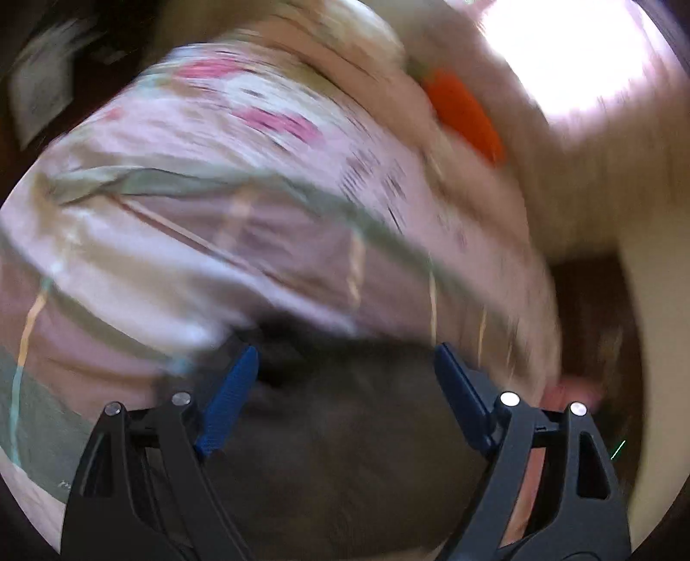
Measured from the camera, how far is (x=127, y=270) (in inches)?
9.29

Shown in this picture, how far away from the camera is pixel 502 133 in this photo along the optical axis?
89.1cm

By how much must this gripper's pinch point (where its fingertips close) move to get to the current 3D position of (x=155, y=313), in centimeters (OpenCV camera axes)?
(-21.7, 0.8, 11.4)

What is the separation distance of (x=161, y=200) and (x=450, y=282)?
1.972 feet

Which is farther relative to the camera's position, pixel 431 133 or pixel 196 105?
pixel 431 133

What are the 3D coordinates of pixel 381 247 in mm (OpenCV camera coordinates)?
(68, -54, 491)

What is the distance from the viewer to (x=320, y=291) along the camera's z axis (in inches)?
14.94

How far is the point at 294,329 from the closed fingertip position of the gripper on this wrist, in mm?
222

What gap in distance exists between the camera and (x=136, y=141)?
0.270m

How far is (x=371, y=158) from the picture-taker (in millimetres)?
583

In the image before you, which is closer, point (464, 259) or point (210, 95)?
point (210, 95)

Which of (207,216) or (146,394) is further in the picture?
(207,216)

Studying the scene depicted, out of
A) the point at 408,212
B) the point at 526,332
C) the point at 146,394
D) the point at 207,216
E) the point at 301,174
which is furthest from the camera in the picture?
the point at 526,332

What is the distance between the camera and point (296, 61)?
553 millimetres

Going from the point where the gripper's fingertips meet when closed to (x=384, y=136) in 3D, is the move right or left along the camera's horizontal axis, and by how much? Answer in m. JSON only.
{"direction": "right", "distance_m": 0.113}

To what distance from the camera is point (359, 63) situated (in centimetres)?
56.5

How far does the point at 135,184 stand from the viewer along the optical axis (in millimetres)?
261

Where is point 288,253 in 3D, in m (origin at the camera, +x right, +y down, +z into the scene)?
(-0.081, -0.032, 0.372)

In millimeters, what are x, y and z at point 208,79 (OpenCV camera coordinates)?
(-283, -408, 380)

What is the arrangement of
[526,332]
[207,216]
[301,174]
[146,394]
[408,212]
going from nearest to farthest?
1. [146,394]
2. [207,216]
3. [301,174]
4. [408,212]
5. [526,332]

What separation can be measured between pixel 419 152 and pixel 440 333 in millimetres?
560

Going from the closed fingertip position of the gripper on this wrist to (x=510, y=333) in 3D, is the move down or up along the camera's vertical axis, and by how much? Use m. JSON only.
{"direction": "down", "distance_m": 0.152}

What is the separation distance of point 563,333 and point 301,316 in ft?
5.211

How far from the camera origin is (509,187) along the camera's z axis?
98.7cm

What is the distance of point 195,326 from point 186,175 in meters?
0.216

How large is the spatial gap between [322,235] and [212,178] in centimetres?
19.7

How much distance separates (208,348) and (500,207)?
0.995 meters
